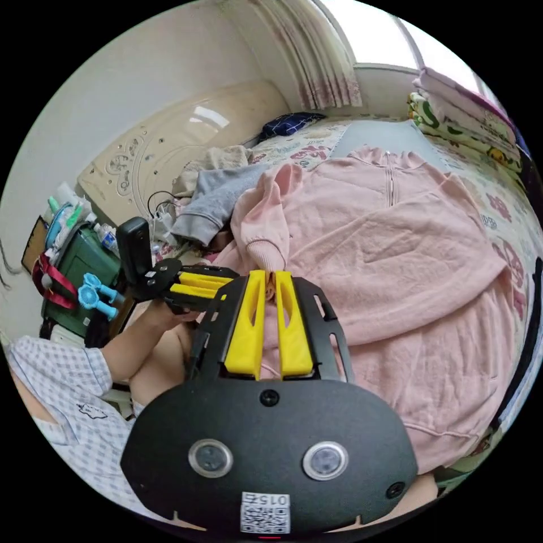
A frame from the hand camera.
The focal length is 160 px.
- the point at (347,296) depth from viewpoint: 25 cm
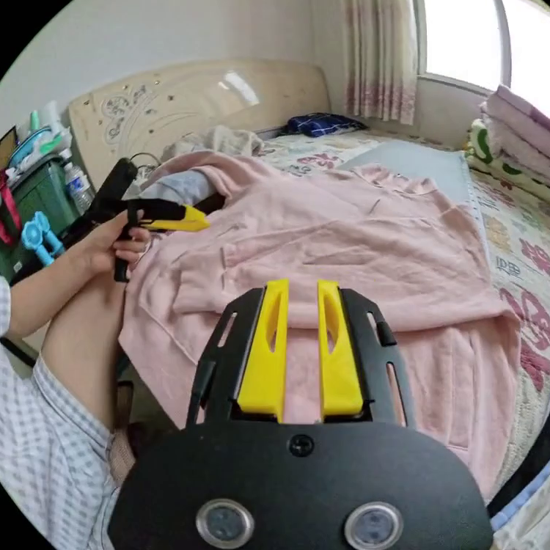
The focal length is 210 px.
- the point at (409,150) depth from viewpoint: 102 cm
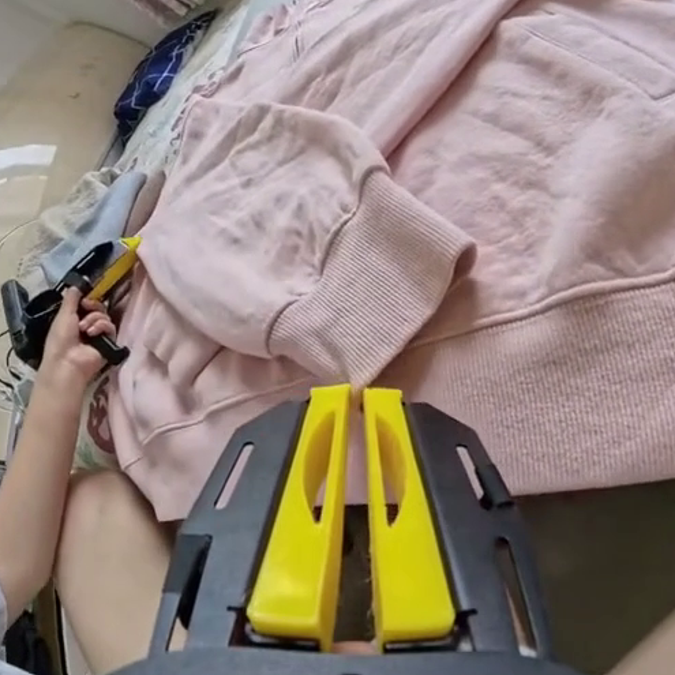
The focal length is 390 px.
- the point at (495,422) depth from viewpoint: 19 cm
